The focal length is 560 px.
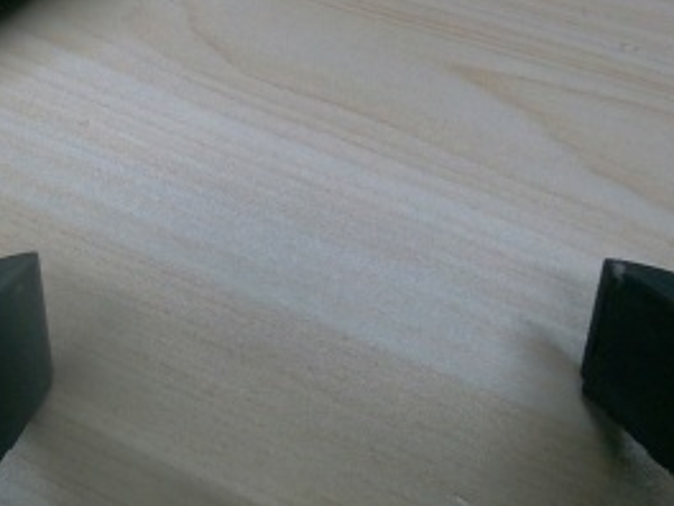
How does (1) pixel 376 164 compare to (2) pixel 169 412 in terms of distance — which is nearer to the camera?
(2) pixel 169 412

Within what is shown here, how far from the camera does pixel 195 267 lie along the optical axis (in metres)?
0.10

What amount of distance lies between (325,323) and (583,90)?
0.08m

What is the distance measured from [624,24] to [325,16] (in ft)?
0.24

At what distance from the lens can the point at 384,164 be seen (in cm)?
11.8

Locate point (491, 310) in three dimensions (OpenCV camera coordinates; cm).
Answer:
(2.8, 1.1, 10.7)

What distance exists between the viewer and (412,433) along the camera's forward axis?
9.6 centimetres

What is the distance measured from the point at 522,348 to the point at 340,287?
34mm

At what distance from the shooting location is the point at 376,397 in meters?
0.10

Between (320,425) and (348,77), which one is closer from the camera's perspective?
(320,425)

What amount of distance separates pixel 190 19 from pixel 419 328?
0.297 ft

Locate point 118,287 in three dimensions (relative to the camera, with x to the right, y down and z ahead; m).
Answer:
(-0.041, 0.007, 0.100)

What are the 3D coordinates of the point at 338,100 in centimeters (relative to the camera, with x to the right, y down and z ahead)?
(0.0, -3.4, 12.4)

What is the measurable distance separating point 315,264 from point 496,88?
0.201ft

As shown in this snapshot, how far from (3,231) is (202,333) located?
0.04 m

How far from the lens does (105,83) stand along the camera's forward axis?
119 millimetres

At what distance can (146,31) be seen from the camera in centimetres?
12.7

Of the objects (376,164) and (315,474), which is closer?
(315,474)

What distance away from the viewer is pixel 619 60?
0.14 meters

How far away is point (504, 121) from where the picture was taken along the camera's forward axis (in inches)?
4.99

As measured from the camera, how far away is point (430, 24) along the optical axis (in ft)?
0.45
